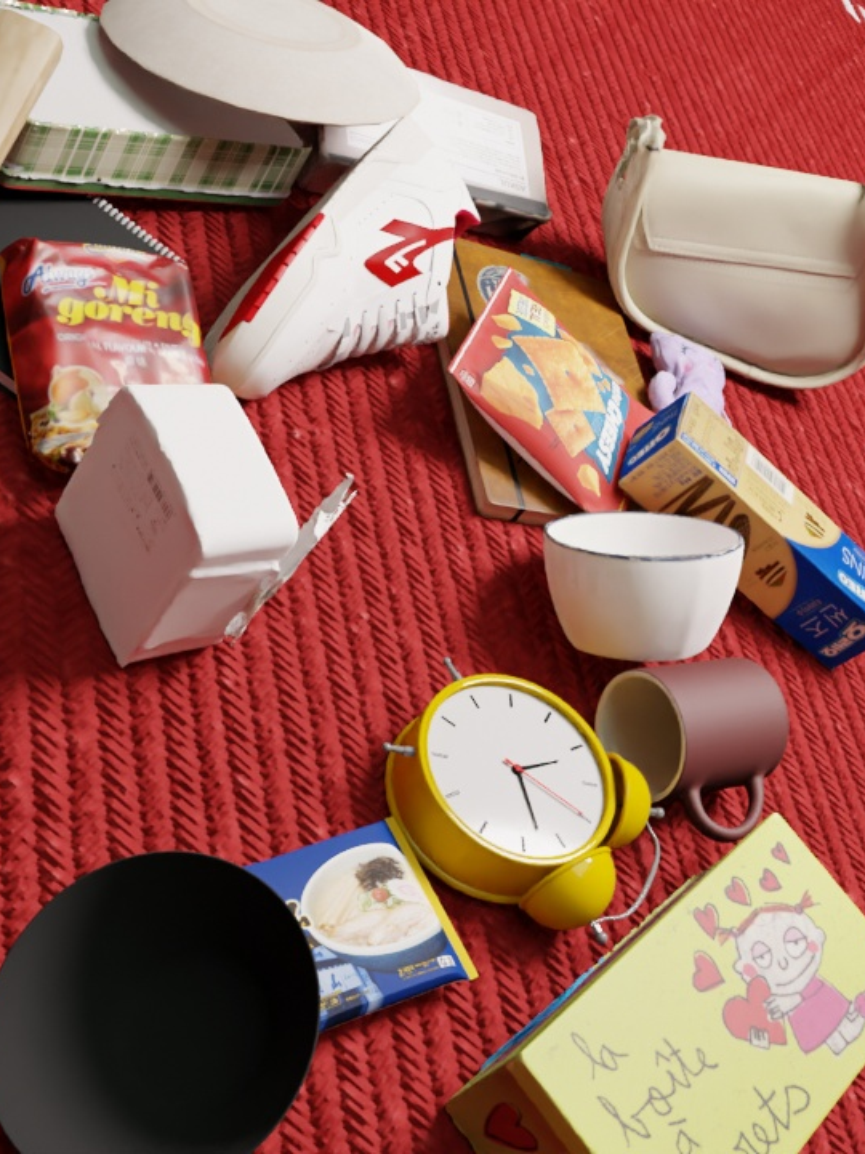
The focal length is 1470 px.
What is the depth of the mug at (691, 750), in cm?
81.3
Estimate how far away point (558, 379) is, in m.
0.90
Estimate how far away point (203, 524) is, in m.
0.65
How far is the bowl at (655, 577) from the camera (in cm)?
84.1
